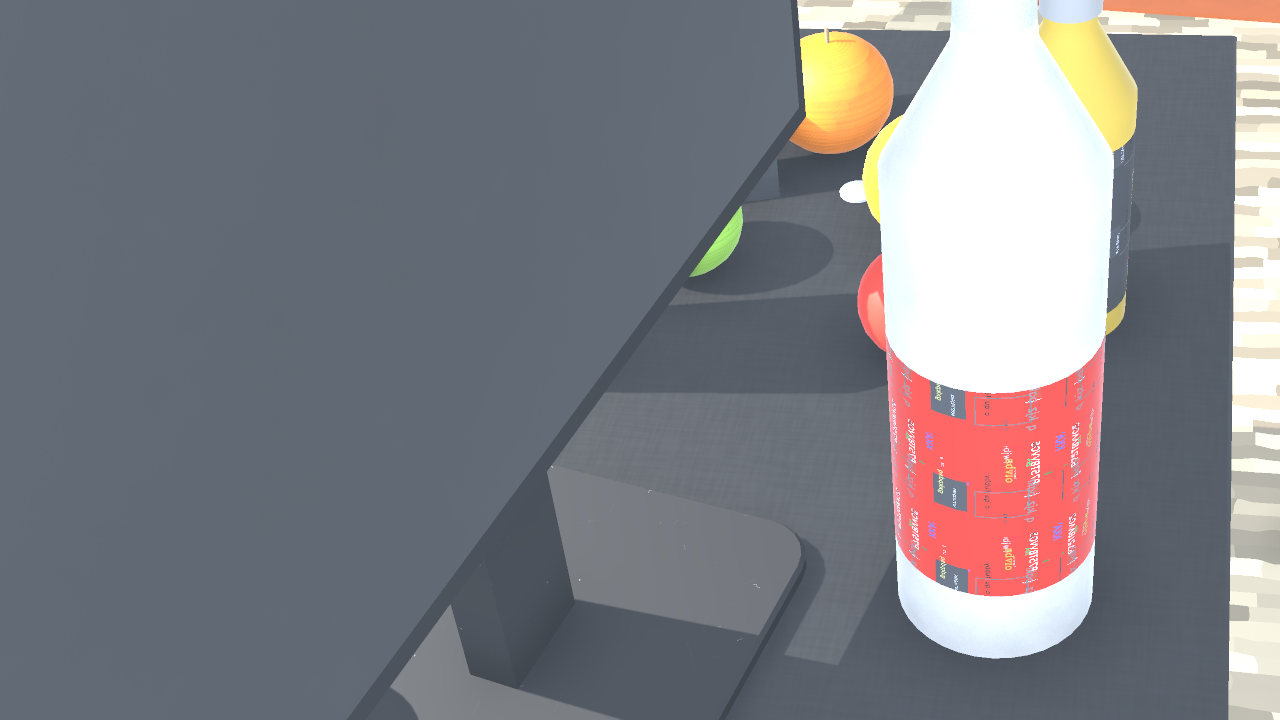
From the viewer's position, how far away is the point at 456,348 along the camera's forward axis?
67.6 centimetres

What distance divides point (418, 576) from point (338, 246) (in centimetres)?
15.0

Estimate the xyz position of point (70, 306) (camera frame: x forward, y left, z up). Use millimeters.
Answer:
(488, 154, 14)

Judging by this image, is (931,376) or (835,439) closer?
(931,376)

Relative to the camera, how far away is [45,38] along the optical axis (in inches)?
18.12

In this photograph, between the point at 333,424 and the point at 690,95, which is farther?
the point at 690,95

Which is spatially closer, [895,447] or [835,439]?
[895,447]

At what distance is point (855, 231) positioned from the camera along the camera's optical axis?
1054 mm

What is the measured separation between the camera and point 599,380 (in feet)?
2.602

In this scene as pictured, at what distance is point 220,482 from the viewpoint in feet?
1.845

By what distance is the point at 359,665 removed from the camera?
2.160 ft

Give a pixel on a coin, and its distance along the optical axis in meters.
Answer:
(853,192), 1.081 meters

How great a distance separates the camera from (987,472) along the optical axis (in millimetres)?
725

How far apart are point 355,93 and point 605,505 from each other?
0.349 metres

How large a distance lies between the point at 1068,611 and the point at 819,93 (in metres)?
0.399

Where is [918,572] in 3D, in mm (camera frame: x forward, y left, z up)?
(788, -122, -93)

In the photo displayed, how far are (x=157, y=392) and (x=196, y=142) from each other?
2.91 inches

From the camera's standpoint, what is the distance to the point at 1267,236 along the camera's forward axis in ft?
7.057
